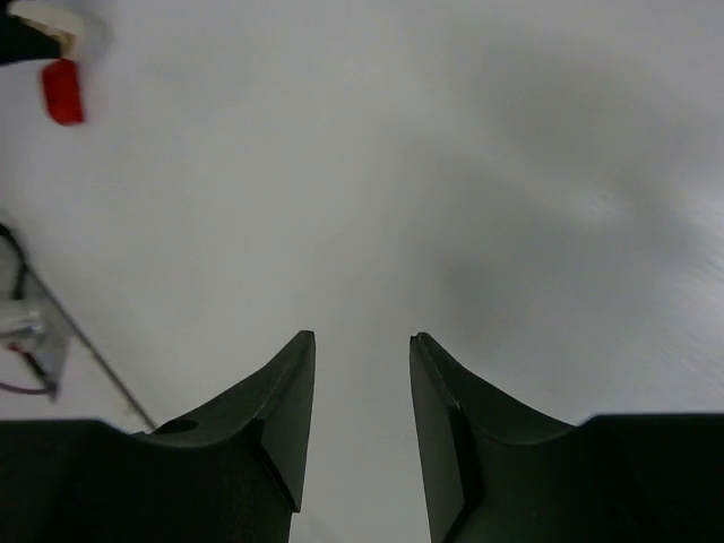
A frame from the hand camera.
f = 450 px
Operator: Seen from the camera, which is farther off, the surface at x=375, y=113 or the red brick @ x=61, y=91? Use a full sentence.
Robot: Given the surface at x=375, y=113 and the red brick @ x=61, y=91, the farther one from the lens is the red brick @ x=61, y=91.
Operator: Okay, the surface at x=471, y=204 versus the surface at x=301, y=360: which one's closer to the camera? Use a full sentence.
Robot: Looking at the surface at x=471, y=204 and the surface at x=301, y=360, the camera sits closer to the surface at x=301, y=360.
Operator: What's the extra depth of the surface at x=348, y=408 beyond the surface at x=419, y=78? Use a full sentence.
Robot: The surface at x=348, y=408 is farther from the camera than the surface at x=419, y=78 by 67 mm.
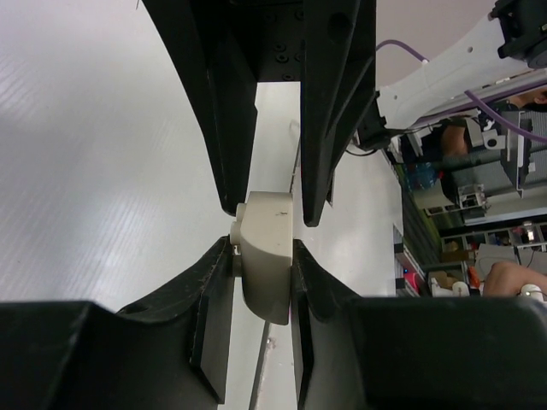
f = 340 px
Operator: Seen from the camera, which is farther off, the surface at x=393, y=48 or the whitish brick @ x=267, y=265? Use a full sentence.
Robot: Given the surface at x=393, y=48 and the whitish brick @ x=267, y=265, the farther one from the lens is the surface at x=393, y=48.
Operator: Okay, the surface at x=13, y=133 versus the surface at x=203, y=32: which one's closer to the camera? Use a full sentence.
Robot: Looking at the surface at x=13, y=133 and the surface at x=203, y=32, the camera sits closer to the surface at x=203, y=32.
Operator: What's the extra depth of the surface at x=265, y=107 beyond the surface at x=8, y=218? Use a full sentence.
Robot: The surface at x=265, y=107 is farther from the camera than the surface at x=8, y=218 by 305 mm.
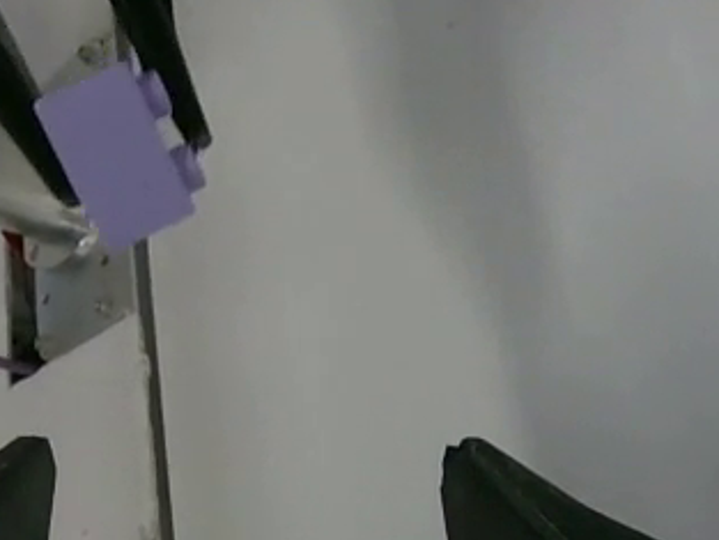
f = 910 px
Operator: Seen from the camera, which is farther off, the purple lego @ x=120, y=159 or the surface at x=308, y=74? Use a full sentence.
Robot: Given the purple lego @ x=120, y=159 and the surface at x=308, y=74, the farther one from the lens is the surface at x=308, y=74.
Operator: Okay, the surface at x=683, y=315 versus the surface at x=325, y=67: which one's closer to the camera? Use a full sentence.
Robot: Looking at the surface at x=683, y=315 and the surface at x=325, y=67, the camera sits closer to the surface at x=683, y=315.
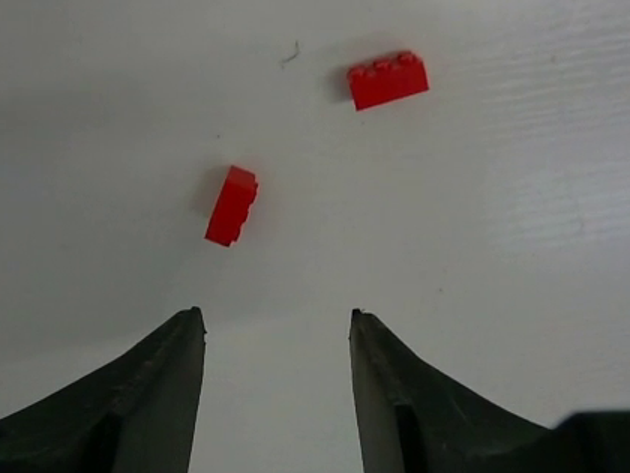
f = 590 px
Operator: Seen from the camera, which is farther off, the surface at x=377, y=311 or the red legos @ x=387, y=80? Use a full sentence.
Robot: Given the surface at x=377, y=311 and the red legos @ x=387, y=80, the farther one from the lens is the surface at x=377, y=311.
Operator: Okay, the surface at x=152, y=370 versus the surface at x=195, y=141: which one's closer to the camera? Use a full sentence.
Robot: Looking at the surface at x=152, y=370 and the surface at x=195, y=141, the camera sits closer to the surface at x=152, y=370.
